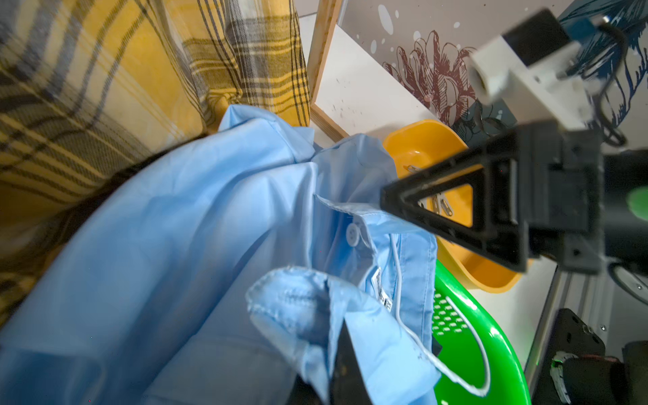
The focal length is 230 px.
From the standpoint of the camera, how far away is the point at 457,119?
546 mm

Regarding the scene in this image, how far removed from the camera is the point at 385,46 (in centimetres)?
58.0

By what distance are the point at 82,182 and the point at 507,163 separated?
0.753 ft

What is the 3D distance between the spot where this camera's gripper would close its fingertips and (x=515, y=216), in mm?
98

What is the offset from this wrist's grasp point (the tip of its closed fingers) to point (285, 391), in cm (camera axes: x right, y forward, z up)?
(-1.7, 0.6, -3.0)

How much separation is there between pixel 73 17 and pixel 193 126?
4.33 inches

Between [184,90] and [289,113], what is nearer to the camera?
[184,90]

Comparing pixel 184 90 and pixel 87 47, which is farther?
pixel 184 90

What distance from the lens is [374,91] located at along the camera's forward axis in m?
0.485

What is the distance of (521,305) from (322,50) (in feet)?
1.515

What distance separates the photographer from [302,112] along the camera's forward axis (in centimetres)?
32.1

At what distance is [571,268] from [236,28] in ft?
1.071

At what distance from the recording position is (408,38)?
1.747ft

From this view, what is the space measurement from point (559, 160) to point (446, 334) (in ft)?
0.718

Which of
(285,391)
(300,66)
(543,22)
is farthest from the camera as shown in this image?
(300,66)

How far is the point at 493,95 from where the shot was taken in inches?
6.04

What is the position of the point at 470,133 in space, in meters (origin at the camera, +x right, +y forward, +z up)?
(0.352, 0.539, 0.143)

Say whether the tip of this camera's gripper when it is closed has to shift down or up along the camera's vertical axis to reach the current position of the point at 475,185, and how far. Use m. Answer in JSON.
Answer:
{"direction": "up", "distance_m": 0.057}

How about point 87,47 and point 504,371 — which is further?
point 504,371

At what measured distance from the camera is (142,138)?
0.149m

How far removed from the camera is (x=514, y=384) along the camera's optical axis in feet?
0.662

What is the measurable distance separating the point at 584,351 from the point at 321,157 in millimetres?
458

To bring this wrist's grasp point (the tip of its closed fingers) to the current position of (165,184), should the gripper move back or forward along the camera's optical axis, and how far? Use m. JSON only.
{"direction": "forward", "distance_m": 0.049}

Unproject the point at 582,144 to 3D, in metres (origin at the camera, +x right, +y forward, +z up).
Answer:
(0.115, 0.100, 0.022)

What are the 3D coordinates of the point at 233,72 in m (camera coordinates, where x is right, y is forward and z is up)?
(-0.106, 0.270, 0.140)

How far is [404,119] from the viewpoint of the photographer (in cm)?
47.1

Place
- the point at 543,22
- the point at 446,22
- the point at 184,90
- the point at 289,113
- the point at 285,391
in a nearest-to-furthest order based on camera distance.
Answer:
the point at 285,391 → the point at 543,22 → the point at 184,90 → the point at 289,113 → the point at 446,22
